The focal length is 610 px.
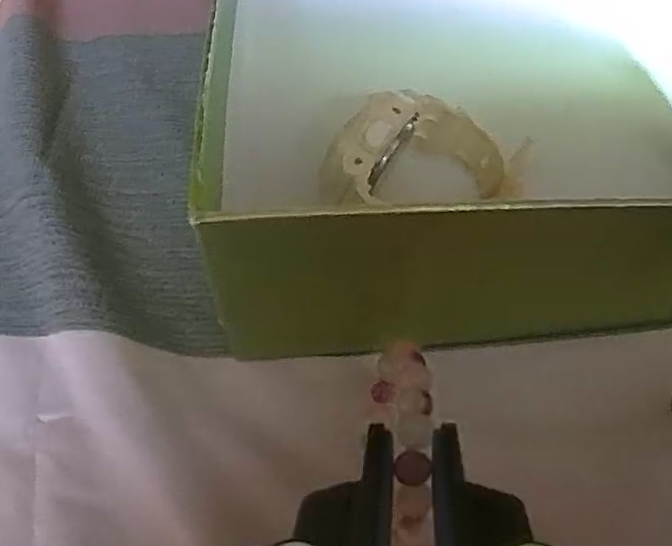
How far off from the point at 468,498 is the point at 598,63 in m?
0.237

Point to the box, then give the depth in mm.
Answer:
[507,283], 149 mm

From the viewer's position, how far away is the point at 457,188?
0.213m

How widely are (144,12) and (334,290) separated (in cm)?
19.9

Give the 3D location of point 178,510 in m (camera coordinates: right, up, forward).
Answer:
(-0.044, -0.064, 0.153)

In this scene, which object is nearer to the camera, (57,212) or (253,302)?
(253,302)

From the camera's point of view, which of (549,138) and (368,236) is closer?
(368,236)

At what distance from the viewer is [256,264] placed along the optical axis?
0.133 metres

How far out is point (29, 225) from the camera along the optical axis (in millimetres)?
194

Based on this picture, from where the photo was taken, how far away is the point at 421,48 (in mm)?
253

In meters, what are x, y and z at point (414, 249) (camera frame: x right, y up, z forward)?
(0.017, 0.005, 0.131)

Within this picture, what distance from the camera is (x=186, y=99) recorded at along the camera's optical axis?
233 millimetres

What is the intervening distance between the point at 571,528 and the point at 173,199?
6.58 inches

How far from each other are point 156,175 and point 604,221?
0.506 ft

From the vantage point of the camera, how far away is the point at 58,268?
0.185 meters

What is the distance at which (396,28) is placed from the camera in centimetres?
25.9

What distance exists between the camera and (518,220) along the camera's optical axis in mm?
125

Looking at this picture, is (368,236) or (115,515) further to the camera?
(115,515)
